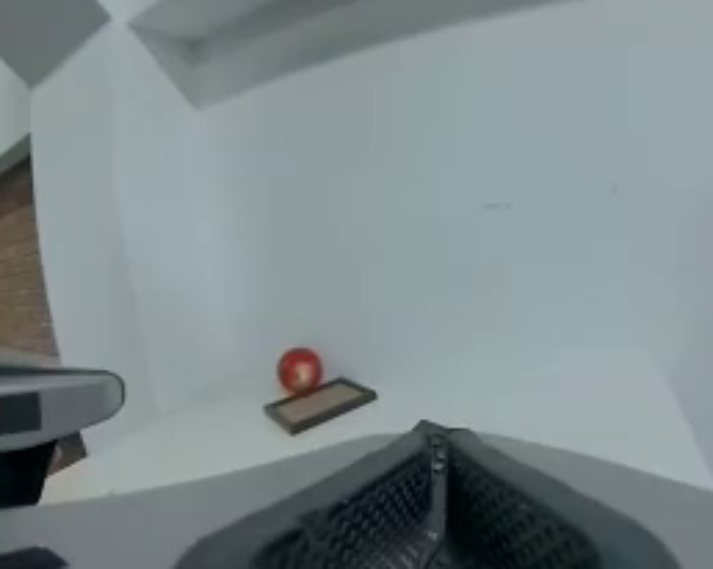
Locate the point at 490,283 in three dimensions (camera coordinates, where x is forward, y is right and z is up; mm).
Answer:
(613, 202, -1)

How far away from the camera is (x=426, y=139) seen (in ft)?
2.00

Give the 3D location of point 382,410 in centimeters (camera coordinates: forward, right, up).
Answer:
(65.3, 3.8, -19.7)

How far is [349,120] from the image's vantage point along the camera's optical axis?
666 mm

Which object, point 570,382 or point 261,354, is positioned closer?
point 570,382

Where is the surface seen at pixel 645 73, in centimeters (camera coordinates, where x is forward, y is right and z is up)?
(44.0, 39.2, 28.6)

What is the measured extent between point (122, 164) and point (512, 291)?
71.0cm

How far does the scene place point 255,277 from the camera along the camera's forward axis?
0.83m

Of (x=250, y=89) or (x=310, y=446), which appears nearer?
(x=310, y=446)

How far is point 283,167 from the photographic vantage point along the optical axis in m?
0.75

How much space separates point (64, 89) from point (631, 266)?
44.08 inches

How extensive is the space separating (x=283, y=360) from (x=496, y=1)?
2.273 feet

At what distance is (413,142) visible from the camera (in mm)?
623

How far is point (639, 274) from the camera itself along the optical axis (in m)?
0.51

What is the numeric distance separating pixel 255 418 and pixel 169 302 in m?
0.28

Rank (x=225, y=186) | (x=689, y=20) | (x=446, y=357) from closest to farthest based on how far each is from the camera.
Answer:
(x=689, y=20) → (x=446, y=357) → (x=225, y=186)

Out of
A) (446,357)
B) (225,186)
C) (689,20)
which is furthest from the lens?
(225,186)

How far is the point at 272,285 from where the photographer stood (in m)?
0.81

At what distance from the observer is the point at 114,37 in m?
0.67

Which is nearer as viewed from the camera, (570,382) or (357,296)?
(570,382)

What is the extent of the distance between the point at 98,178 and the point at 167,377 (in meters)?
0.39

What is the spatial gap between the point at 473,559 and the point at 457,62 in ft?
2.06

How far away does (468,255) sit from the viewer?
621 mm
